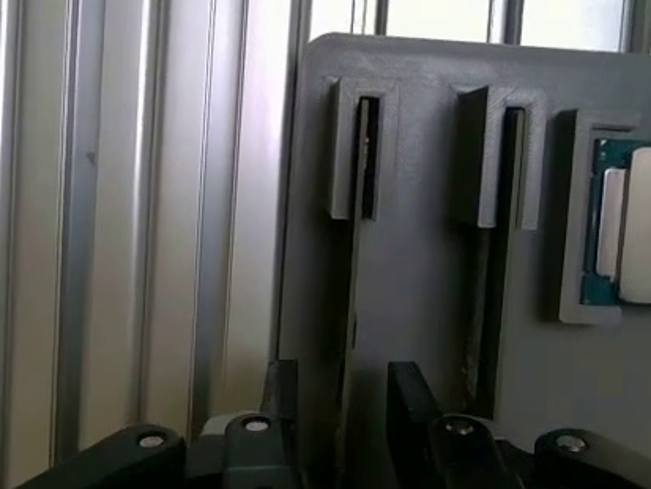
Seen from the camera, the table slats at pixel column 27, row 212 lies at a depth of 0.173 m.
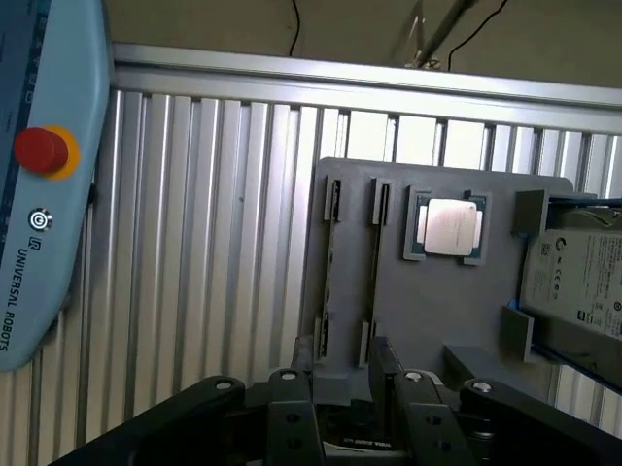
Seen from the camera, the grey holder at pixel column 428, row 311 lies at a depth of 0.310 m.
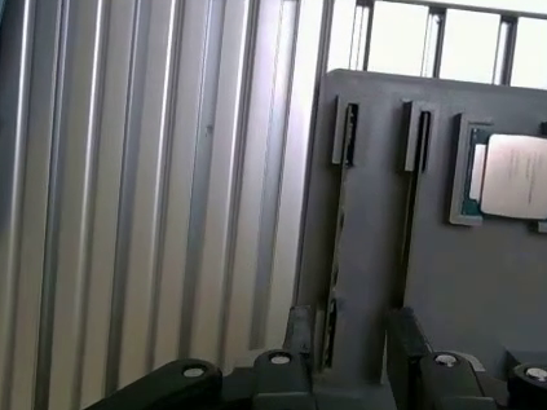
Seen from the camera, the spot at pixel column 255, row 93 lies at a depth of 0.277 m.
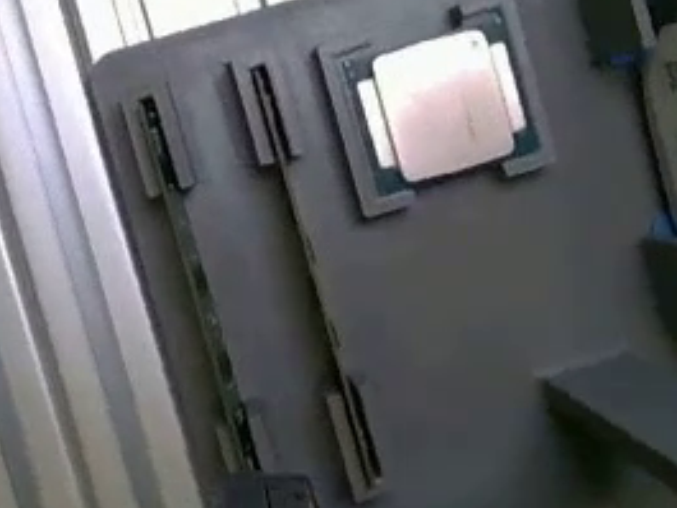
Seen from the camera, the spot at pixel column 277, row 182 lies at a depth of 0.334 m.
